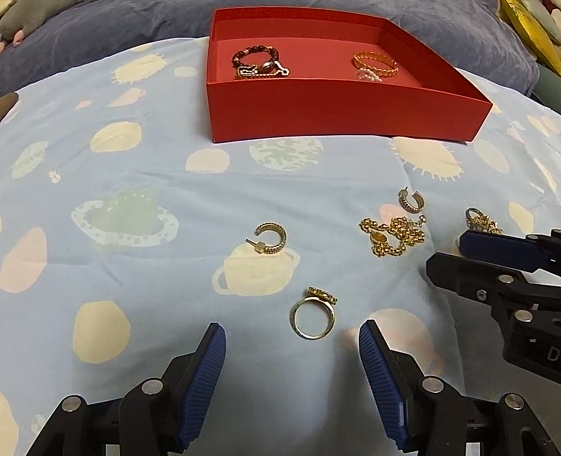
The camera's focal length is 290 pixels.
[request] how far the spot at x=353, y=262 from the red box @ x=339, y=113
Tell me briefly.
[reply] roughly 112 millimetres
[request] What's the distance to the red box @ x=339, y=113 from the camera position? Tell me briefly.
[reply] I'd say 199 millimetres.
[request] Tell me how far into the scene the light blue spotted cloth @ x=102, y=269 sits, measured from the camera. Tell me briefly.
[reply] I'd say 138 millimetres.
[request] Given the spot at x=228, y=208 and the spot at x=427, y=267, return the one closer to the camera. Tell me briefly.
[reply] The closer one is the spot at x=427, y=267.
